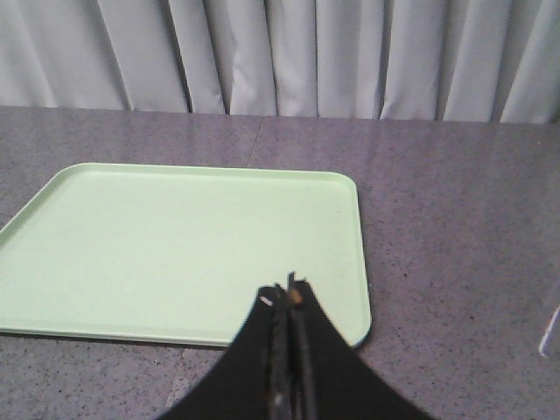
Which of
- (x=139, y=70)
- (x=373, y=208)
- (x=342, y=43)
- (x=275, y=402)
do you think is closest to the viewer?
(x=275, y=402)

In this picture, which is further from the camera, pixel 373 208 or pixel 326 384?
pixel 373 208

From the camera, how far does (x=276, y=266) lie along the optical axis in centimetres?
41.9

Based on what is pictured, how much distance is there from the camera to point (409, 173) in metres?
0.567

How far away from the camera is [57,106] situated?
0.765 metres

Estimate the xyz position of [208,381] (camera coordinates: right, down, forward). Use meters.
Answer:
(-0.011, 0.030, 0.072)

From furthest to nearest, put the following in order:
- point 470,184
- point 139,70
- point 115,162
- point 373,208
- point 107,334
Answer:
point 139,70
point 115,162
point 470,184
point 373,208
point 107,334

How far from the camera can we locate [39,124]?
70.3cm

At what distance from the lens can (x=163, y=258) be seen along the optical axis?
0.427 m

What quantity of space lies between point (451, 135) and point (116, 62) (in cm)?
54.5

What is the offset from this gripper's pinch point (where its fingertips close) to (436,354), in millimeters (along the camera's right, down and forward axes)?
(122, 90, 224)

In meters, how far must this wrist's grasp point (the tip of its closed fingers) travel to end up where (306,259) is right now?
0.313

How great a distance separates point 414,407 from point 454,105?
0.699 m

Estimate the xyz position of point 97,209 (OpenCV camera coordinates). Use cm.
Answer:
(-20.5, 1.1, 49.5)

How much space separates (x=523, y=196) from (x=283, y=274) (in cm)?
31.8

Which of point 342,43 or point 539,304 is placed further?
point 342,43

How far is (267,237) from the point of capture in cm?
45.4

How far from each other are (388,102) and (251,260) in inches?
15.72

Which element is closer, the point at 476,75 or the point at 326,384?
the point at 326,384

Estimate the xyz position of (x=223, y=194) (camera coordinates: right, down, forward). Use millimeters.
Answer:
(-65, -6, 519)

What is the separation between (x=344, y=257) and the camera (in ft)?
1.407

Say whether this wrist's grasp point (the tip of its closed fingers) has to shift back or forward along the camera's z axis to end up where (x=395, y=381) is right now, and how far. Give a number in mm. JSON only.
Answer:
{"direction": "forward", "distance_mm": 206}

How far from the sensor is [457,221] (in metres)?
0.480

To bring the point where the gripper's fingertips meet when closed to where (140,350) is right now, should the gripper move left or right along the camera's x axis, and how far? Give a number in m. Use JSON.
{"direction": "left", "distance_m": 0.112}

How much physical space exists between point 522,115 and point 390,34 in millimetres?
249

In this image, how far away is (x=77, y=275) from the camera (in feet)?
1.346

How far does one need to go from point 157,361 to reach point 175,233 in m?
0.152
